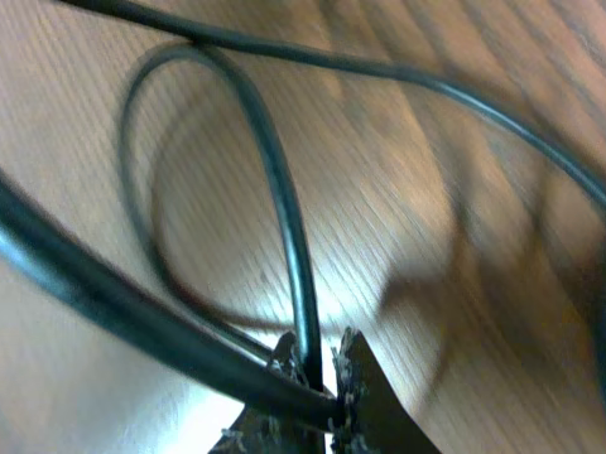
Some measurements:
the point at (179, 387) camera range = 14.3 cm
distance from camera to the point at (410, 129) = 11.9 cm
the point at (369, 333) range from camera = 12.2 cm
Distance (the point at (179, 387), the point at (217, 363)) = 9.4 cm
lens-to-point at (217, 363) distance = 6.1 cm
